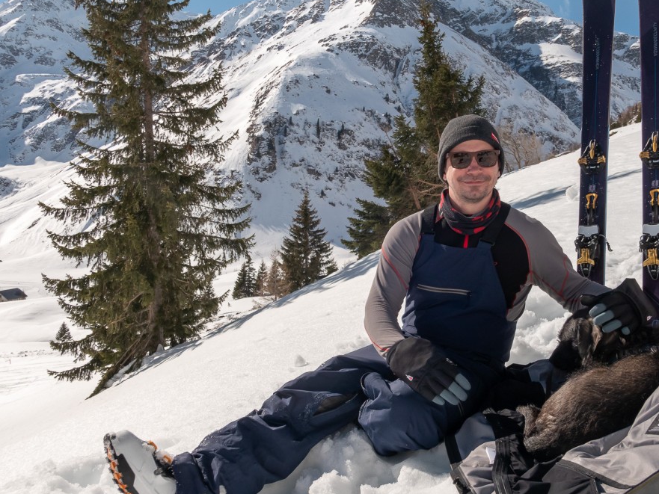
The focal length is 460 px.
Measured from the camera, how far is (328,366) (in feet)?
9.03

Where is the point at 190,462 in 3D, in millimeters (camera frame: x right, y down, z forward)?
(-639, 1007, 2211)

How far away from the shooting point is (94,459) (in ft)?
9.43

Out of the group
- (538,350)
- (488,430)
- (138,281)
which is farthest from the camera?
(138,281)

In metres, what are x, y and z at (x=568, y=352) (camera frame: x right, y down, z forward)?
(1.34, 0.59, 2.45)

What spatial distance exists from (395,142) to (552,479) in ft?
62.1

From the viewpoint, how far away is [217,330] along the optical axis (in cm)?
1135

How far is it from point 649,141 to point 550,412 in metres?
3.60

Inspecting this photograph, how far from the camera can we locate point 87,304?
39.7ft

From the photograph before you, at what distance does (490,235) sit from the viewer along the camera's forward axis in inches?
105

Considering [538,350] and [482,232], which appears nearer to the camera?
[482,232]

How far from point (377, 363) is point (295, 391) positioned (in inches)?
21.3

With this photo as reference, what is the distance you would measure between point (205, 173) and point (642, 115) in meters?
10.4

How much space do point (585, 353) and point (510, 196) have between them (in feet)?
34.8

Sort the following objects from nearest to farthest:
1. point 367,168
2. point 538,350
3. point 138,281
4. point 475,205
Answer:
point 475,205, point 538,350, point 138,281, point 367,168

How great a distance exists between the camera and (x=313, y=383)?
2.62 metres

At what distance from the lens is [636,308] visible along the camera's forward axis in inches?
87.6

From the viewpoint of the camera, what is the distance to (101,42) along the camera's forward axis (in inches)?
465

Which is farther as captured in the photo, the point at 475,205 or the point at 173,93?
the point at 173,93

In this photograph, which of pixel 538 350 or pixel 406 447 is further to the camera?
pixel 538 350

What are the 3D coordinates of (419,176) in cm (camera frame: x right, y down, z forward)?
(371, -288, 1833)

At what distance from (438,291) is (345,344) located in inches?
71.3

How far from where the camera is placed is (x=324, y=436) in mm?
2491
